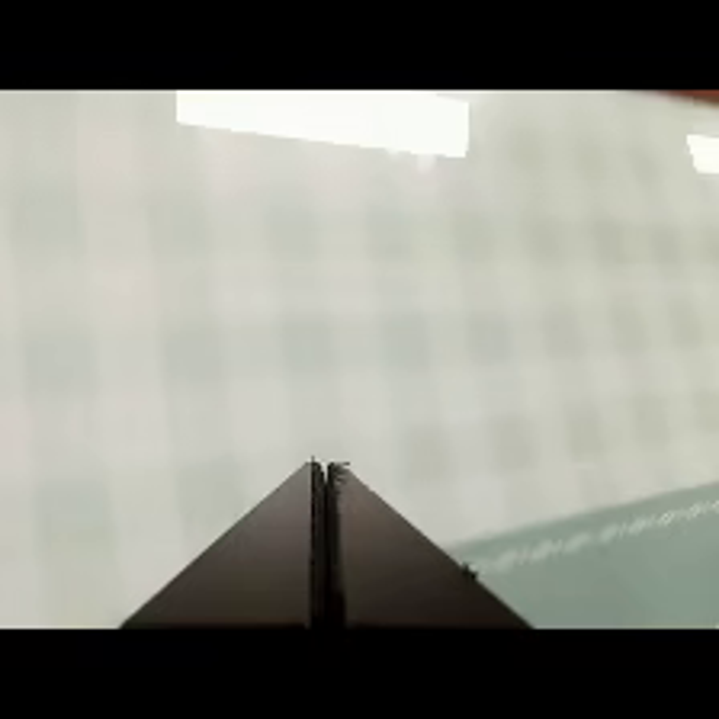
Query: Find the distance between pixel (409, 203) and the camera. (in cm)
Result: 56 centimeters.
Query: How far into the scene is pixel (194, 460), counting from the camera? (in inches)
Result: 17 inches.
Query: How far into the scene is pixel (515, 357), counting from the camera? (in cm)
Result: 57 centimeters.
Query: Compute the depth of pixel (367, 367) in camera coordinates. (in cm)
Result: 51 centimeters.
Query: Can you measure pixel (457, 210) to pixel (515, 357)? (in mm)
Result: 119 millimeters.
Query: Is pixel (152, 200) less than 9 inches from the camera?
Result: No.
